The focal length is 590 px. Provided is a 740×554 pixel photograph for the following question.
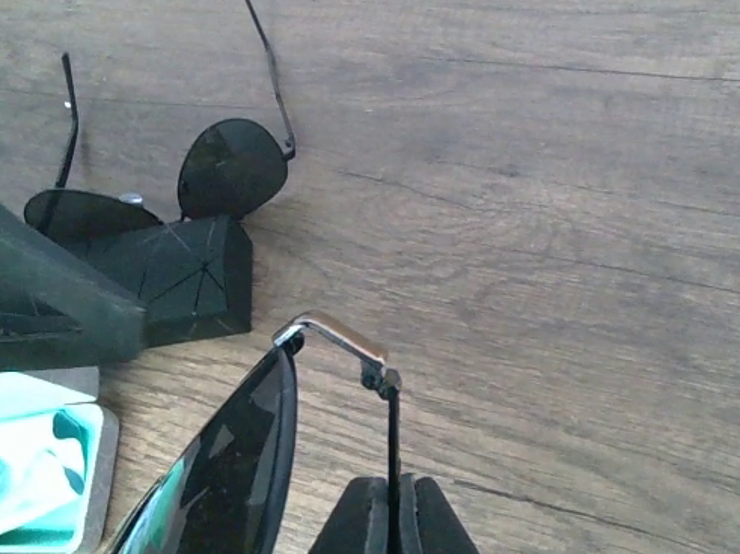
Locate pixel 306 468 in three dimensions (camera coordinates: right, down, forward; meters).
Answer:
(-0.028, 0.085, 0.258)

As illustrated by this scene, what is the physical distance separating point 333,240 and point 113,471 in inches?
6.10

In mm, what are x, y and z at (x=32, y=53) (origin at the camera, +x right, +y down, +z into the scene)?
(-244, -162, 432)

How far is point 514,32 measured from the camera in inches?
13.72

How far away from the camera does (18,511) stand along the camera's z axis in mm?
265

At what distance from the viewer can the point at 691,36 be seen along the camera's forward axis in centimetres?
32.1

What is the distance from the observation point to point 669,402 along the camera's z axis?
239 mm

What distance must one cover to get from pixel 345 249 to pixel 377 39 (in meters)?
0.148

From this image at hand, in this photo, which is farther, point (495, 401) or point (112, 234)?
point (112, 234)

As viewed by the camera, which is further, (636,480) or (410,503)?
(636,480)

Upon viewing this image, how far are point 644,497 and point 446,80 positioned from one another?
0.241m

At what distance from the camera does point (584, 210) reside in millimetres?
287

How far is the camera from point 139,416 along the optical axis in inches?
11.24

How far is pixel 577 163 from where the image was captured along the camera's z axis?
30.0 centimetres

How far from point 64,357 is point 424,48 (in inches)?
11.29

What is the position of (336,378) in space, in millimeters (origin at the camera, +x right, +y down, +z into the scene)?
(-15, 48, 274)

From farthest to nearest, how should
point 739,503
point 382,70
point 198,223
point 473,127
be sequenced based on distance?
point 382,70 > point 473,127 > point 198,223 > point 739,503

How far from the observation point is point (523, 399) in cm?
25.2

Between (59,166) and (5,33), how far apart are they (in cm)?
15.6

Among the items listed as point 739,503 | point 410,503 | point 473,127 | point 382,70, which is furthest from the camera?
point 382,70

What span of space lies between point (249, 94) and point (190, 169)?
0.099 meters

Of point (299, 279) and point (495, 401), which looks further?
point (299, 279)

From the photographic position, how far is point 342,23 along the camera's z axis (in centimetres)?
38.1
